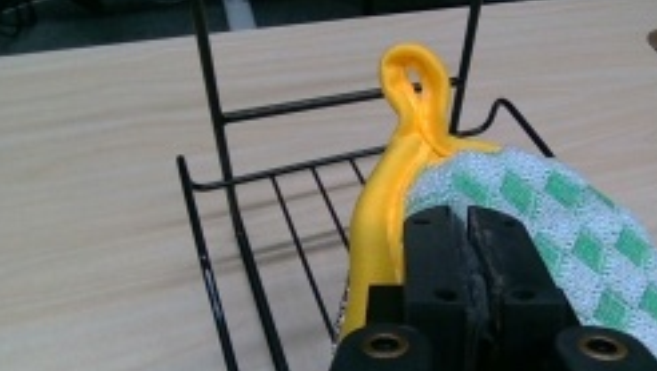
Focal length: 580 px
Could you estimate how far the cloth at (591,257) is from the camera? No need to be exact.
132 mm

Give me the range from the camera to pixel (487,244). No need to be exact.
95 mm

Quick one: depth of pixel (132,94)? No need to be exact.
349 mm

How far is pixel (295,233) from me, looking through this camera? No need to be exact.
253 mm

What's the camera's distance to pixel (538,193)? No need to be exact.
141 mm

